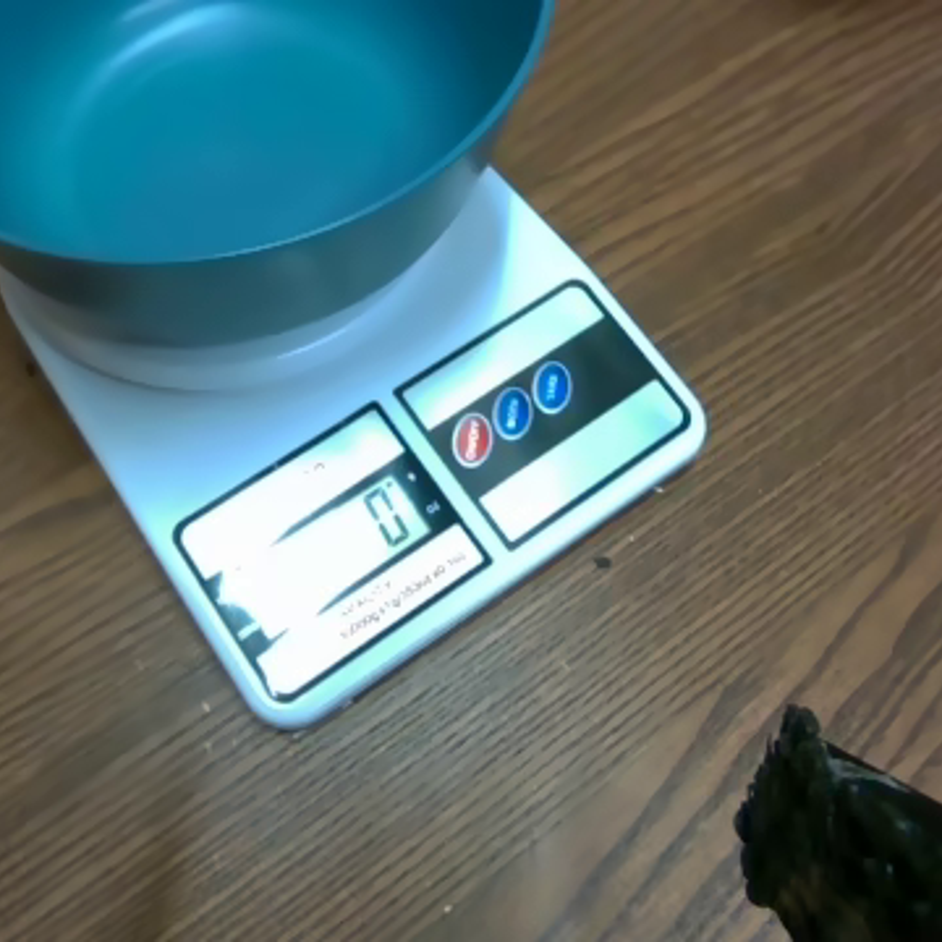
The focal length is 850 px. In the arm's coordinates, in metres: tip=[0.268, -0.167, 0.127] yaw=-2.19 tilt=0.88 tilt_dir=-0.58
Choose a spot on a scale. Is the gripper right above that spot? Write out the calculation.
Scale: pixel (574, 430)
Where the gripper would land: (377, 819)
Error right in the picture ≈ 0.056 m
Error up in the picture ≈ 0.102 m
Picture right, in the arm's axes = (cos(yaw), sin(yaw)) = (cos(-2.19), sin(-2.19)) = (-0.580, -0.814)
Picture up, in the arm's axes = (-sin(yaw), cos(yaw)) = (0.814, -0.580)
Move = error right × picture right + error up × picture up = 0.056 × (-0.580, -0.814) + 0.102 × (0.814, -0.580) = (0.051, -0.105) m
New position = tip + move = (0.268, -0.167) + (0.051, -0.105) = (0.319, -0.272) m
Length of the move = √(0.051² + (-0.105)²) = 0.117 m
Lined up (within 0.02 m)? 0.117 ≥ 0.02, so no
